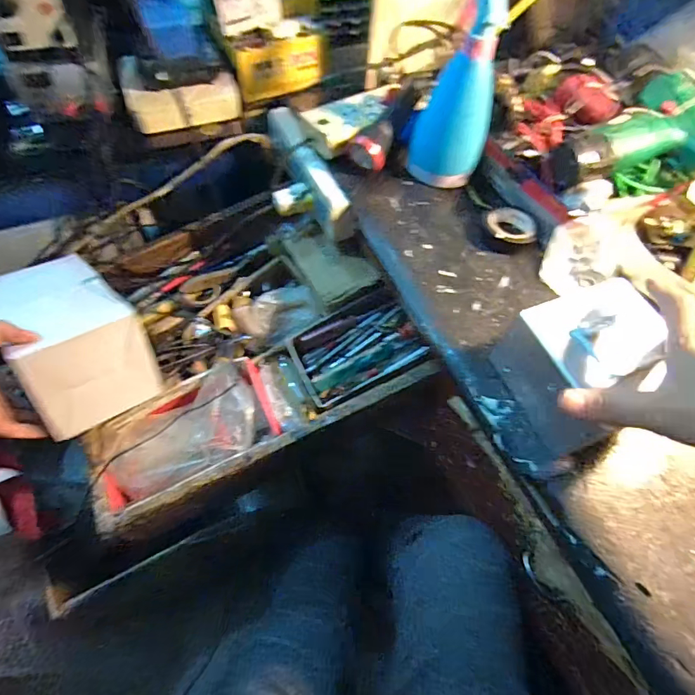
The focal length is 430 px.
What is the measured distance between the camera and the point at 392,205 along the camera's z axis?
1.761 ft

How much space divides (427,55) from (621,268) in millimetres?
459

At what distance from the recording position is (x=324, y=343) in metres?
0.570

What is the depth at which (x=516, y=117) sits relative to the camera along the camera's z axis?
549 mm

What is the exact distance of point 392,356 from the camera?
21.29 inches

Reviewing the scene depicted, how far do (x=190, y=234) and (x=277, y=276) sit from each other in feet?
0.461

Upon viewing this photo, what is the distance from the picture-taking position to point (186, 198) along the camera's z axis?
2.482 feet

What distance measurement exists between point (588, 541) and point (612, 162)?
1.199 ft

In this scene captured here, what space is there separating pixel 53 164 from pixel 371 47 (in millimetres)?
448

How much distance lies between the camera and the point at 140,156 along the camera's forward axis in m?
0.596

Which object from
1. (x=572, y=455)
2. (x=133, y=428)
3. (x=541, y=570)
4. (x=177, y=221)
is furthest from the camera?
(x=177, y=221)

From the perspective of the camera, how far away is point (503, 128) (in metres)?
0.554

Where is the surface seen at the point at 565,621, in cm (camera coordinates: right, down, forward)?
(21.7, 27.5, 42.9)

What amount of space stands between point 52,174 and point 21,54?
13.4cm

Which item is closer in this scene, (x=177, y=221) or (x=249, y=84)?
(x=249, y=84)

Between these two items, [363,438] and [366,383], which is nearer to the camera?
[366,383]

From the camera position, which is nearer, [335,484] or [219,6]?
[219,6]

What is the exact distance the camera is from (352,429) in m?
0.881

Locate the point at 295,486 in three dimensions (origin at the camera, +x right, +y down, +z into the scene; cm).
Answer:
(-10.7, 28.8, 87.3)

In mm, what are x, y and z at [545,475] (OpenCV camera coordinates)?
(169, 111, 372)

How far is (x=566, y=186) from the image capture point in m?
0.485

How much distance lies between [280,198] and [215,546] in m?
0.661

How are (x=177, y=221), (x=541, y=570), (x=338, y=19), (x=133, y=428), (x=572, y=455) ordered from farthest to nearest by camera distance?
(x=177, y=221) > (x=338, y=19) > (x=133, y=428) > (x=541, y=570) > (x=572, y=455)
